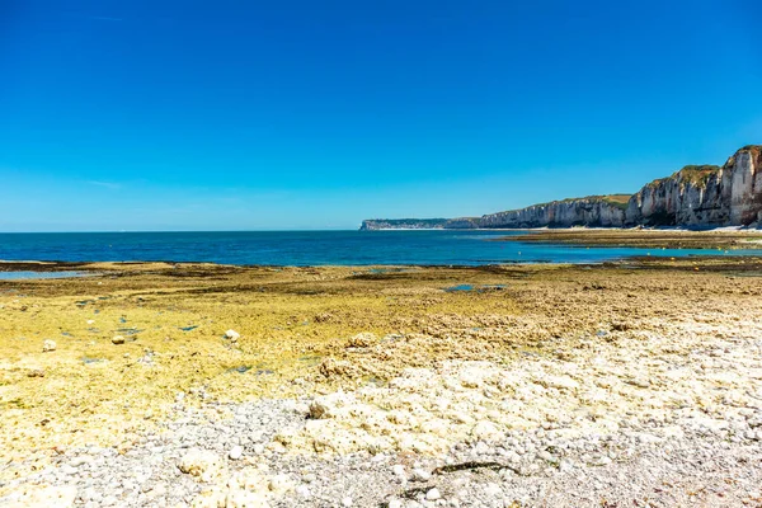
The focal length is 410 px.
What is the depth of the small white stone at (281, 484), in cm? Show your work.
Opposite edges: (268, 484), (292, 483)
True size ~ 37.1 cm
Apparent size = sqrt((292 - 268)**2 + (484 - 483)**2) = 24 px
Depth = focal length * true size / apparent size = 410 * 37.1 / 24 = 633.8 cm
